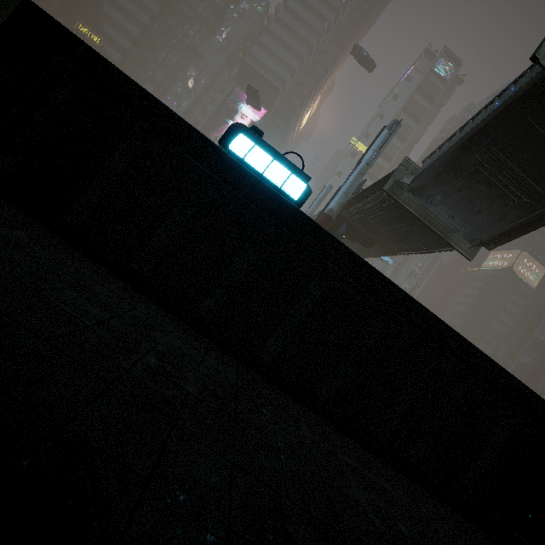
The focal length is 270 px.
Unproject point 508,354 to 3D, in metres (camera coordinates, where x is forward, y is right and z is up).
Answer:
(63.81, 55.34, -19.24)

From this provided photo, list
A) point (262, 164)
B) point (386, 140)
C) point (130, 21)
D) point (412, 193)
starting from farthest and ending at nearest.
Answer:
point (130, 21) → point (386, 140) → point (412, 193) → point (262, 164)

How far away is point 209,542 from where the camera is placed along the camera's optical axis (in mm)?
1094

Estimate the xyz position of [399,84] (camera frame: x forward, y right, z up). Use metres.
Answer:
(72.25, 33.75, 49.78)

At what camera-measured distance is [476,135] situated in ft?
32.9

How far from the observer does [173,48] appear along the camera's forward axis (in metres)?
53.5

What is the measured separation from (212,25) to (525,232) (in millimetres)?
73192

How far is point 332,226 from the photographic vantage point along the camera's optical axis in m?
18.9

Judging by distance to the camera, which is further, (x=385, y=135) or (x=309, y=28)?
(x=309, y=28)

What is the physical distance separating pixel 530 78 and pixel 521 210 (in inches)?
184

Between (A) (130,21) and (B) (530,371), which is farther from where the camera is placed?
(B) (530,371)

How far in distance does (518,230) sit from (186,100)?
61.6m

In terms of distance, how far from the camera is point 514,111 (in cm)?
913

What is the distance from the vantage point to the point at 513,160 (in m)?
10.0

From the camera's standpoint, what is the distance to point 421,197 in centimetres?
1250

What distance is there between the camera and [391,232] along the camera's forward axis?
55.1 feet

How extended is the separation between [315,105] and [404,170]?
79745 mm

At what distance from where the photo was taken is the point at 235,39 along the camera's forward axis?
56312 millimetres

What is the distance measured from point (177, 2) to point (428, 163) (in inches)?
2671

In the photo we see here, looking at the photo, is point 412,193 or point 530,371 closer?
point 412,193

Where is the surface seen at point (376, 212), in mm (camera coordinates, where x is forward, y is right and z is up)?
(15680, 6002, 3454)

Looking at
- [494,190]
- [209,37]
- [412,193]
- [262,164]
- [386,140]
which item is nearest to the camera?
[262,164]

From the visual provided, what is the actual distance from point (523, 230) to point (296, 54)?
58.5 m
